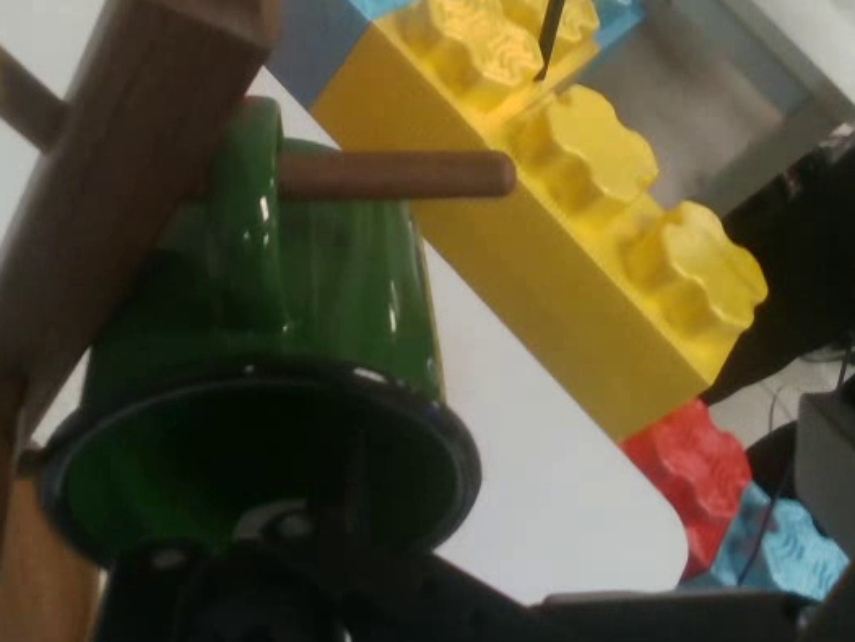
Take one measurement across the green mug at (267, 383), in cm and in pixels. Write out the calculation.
Physical size ≈ 8.0 cm
Edge pixels: (129, 297), (468, 508)
Apparent size = √((468 − 129)² + (508 − 297)²) = 399 px
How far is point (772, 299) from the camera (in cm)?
95.6
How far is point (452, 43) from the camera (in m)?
0.87
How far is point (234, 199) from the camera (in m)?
0.17
